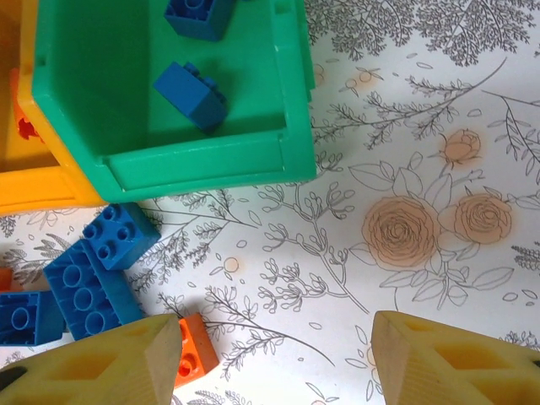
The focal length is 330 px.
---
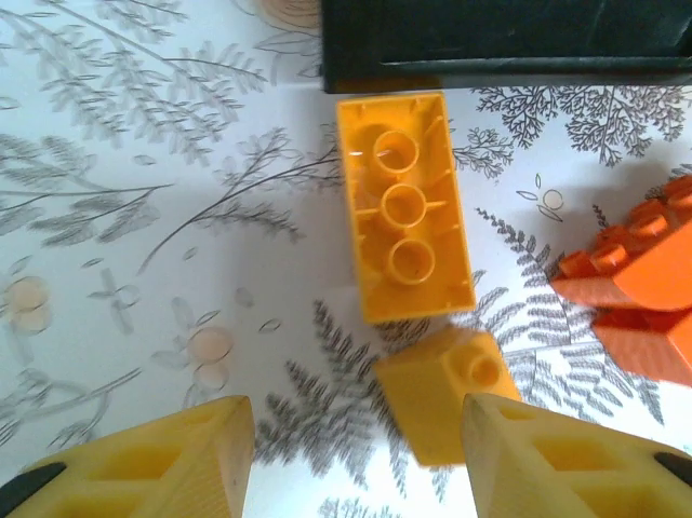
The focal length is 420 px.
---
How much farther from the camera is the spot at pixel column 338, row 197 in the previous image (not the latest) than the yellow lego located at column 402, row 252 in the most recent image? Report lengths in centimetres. 6.6cm
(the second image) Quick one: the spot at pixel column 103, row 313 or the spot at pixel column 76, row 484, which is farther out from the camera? the spot at pixel column 103, row 313
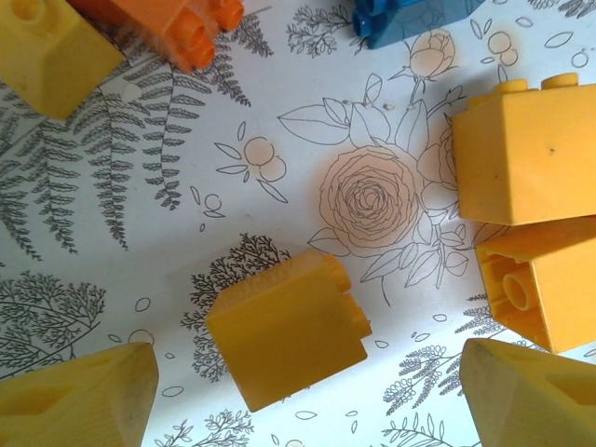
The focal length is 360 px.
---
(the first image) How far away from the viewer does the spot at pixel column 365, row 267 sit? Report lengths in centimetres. about 17.8cm
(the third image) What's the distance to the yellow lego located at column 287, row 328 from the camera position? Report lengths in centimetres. about 9.8cm
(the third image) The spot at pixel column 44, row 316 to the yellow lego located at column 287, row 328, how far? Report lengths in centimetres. about 9.5cm
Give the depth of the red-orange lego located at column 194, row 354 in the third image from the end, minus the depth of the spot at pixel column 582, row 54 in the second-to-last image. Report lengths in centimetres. 5.6cm
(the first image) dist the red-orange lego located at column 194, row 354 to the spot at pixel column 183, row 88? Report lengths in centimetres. about 14.4cm
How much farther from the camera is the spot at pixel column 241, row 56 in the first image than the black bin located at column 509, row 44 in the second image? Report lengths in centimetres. 10.1cm
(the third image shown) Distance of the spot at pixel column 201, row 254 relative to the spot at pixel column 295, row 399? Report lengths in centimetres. about 6.6cm
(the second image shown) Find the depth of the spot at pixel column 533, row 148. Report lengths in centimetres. about 14.8cm
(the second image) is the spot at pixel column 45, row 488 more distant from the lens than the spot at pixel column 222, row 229 no
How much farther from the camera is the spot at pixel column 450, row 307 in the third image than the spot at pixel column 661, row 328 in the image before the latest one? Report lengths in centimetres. 2.3cm
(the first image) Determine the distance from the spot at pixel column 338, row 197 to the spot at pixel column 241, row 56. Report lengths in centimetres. about 11.2cm
